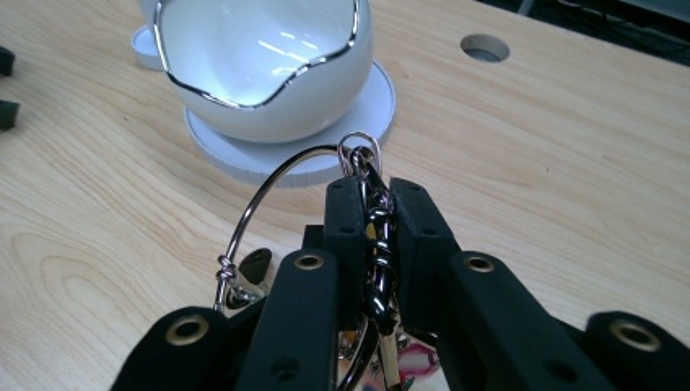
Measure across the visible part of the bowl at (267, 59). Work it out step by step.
Actual size ~ 12.2 cm
Edges: (166, 71), (368, 71)
Apparent size = 368 - 166 = 202 px
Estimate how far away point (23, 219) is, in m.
0.231
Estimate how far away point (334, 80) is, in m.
0.198
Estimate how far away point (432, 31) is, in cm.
36.9
